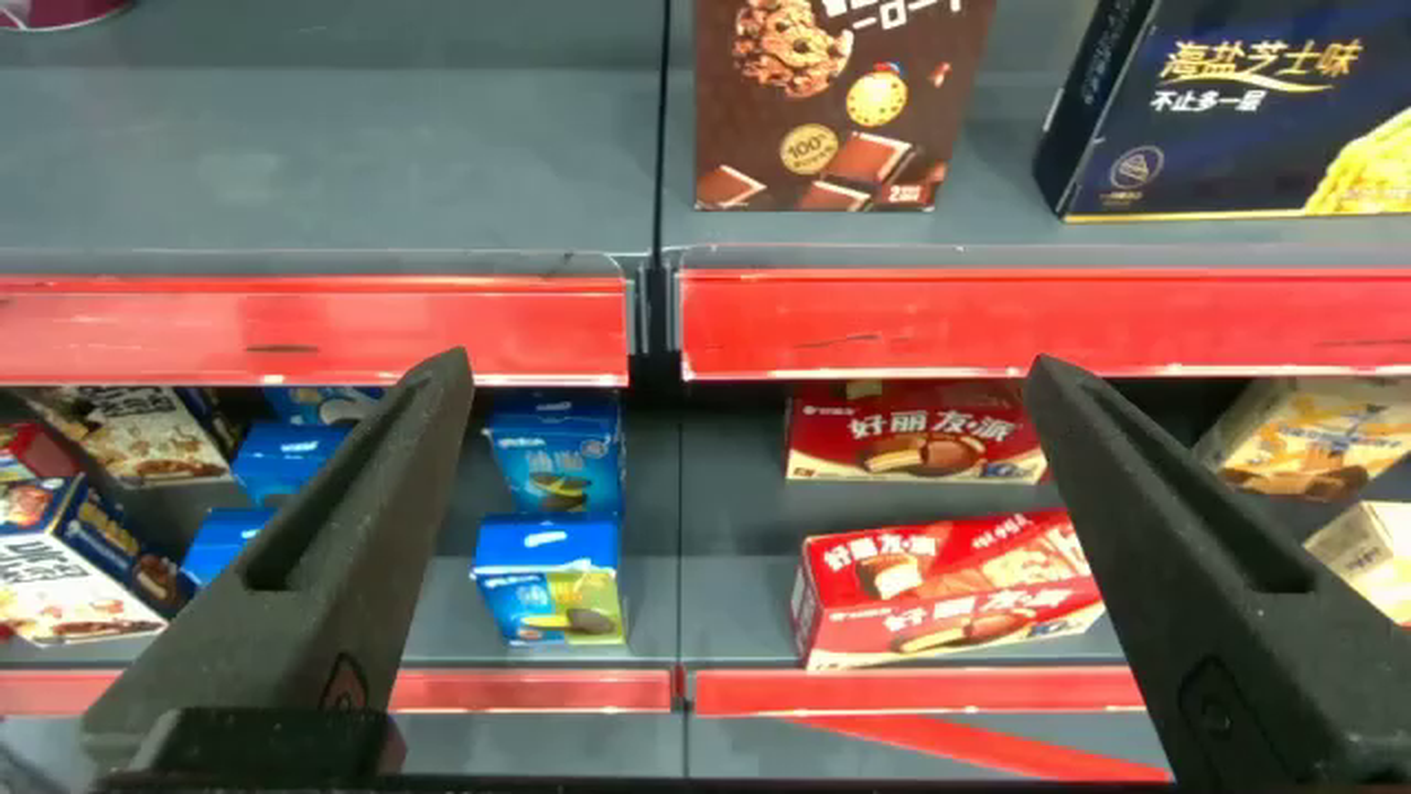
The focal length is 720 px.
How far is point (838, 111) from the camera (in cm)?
24.2
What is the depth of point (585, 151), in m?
0.30
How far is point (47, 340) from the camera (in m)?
0.26
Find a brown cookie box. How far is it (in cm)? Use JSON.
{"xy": [827, 100], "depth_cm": 23.9}
